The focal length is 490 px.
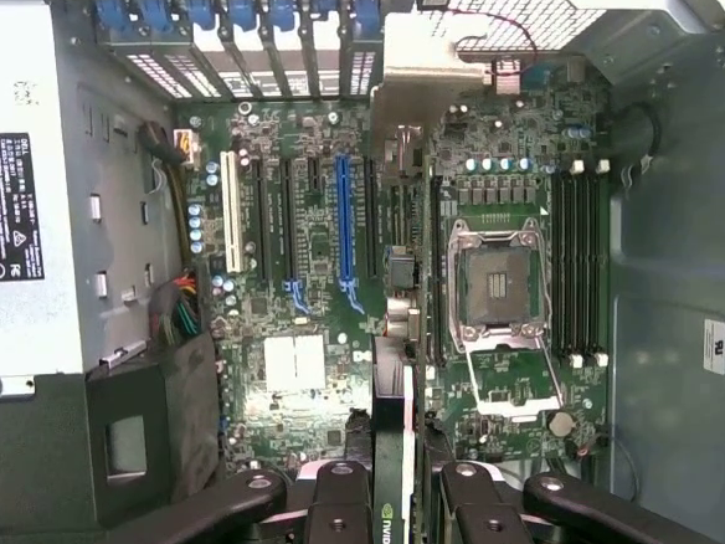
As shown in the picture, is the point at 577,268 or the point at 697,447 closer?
the point at 697,447

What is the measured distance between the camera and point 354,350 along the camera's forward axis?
0.374 metres

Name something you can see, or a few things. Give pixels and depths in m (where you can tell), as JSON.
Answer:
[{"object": "motherboard", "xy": [293, 350], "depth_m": 0.366}, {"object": "gpu", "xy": [389, 537]}]

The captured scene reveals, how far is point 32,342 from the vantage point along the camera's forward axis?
0.220 metres

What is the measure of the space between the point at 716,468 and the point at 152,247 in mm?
359

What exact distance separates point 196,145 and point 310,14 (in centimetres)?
13.4

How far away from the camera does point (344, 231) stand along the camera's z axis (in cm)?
36.0

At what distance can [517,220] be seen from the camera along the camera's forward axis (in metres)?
0.375

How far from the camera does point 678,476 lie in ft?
0.992

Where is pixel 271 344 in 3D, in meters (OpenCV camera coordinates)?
(-0.068, 0.054, 0.365)

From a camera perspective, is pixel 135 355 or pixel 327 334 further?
pixel 327 334

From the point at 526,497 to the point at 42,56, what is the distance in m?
0.250

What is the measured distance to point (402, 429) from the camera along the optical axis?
0.427 ft

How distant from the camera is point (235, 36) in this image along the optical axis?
9.97 inches

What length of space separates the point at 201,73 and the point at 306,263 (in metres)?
0.145

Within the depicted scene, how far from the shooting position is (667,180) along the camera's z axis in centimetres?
31.0

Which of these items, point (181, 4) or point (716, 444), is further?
point (716, 444)

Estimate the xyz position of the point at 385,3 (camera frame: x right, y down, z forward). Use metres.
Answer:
(0.012, -0.136, 0.247)
